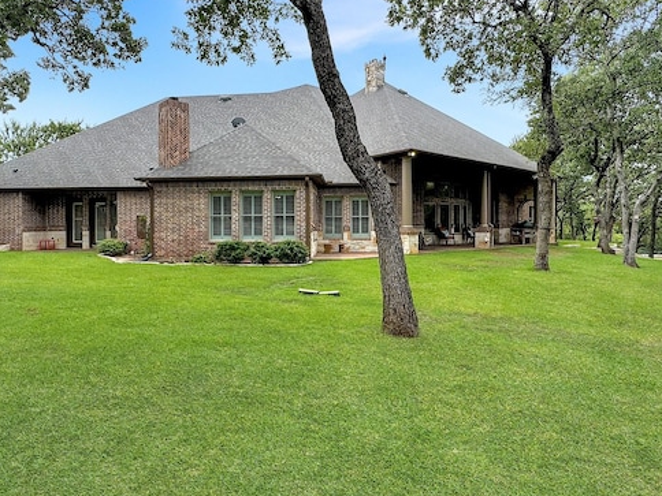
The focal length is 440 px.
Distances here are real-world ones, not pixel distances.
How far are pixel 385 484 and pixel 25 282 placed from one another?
1039 centimetres

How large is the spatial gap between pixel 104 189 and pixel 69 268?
7.66m

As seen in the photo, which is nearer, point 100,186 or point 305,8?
point 305,8

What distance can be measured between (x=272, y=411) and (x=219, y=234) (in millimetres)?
12336

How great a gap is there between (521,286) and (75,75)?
39.4ft

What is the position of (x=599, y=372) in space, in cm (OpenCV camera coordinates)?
(311, 144, 537)

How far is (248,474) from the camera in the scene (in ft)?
9.72

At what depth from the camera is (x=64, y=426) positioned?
3447 millimetres

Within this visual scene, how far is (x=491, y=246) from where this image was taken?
873 inches

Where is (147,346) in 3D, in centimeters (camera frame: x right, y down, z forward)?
(-237, 126, 551)

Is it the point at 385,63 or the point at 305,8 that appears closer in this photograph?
the point at 305,8

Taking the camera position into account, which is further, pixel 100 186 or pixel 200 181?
pixel 100 186

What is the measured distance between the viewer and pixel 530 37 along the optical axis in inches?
462

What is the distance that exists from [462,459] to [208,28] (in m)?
7.95

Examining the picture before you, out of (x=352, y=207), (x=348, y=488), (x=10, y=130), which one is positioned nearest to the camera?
(x=348, y=488)

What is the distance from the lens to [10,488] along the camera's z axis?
2.67m

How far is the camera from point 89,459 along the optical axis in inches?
120

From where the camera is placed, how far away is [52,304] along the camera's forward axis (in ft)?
25.3

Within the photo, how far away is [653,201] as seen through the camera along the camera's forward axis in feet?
90.3

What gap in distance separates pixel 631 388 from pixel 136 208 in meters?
19.0

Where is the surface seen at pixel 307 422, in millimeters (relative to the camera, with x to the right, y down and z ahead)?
(-212, 1487, 3752)

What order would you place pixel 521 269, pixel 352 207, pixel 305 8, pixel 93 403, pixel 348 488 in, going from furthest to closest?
pixel 352 207 > pixel 521 269 > pixel 305 8 > pixel 93 403 > pixel 348 488

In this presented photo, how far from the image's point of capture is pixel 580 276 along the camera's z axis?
42.7 feet
